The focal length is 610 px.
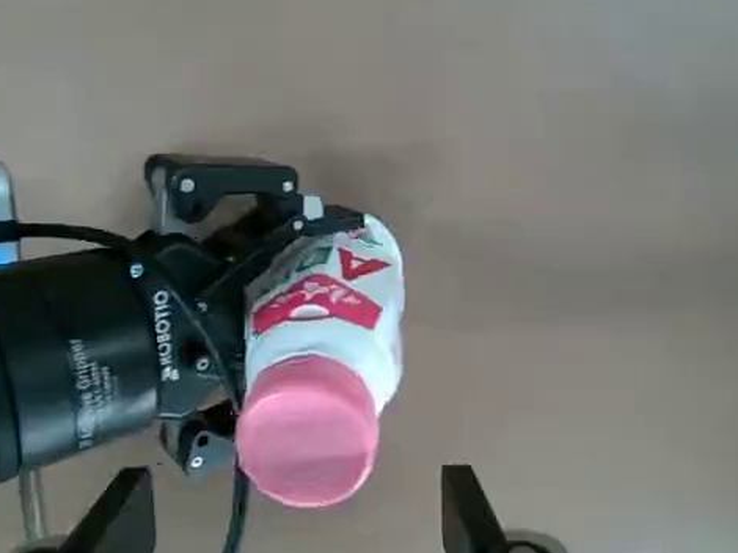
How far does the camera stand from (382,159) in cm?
34.2

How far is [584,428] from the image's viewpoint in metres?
0.384

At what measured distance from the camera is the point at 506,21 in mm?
323

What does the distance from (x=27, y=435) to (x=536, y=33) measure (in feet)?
0.981

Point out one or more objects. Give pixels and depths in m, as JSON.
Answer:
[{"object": "pink cap", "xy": [308, 435], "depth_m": 0.168}]

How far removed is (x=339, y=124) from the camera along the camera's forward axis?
0.337 metres

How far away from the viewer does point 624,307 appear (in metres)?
0.363

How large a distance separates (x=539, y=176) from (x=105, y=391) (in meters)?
0.252

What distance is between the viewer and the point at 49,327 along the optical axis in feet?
0.620

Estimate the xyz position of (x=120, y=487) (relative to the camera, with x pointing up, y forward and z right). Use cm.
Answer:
(-4.6, 12.8, -5.4)

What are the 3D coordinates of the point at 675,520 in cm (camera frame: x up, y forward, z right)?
(-15.6, 40.1, 19.6)

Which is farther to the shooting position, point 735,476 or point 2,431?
point 735,476

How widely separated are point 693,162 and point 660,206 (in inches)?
1.12

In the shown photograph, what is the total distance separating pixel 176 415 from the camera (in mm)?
240

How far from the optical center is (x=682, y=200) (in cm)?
34.6

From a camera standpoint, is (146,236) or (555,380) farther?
(555,380)

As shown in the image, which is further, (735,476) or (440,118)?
(735,476)

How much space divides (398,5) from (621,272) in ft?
0.641
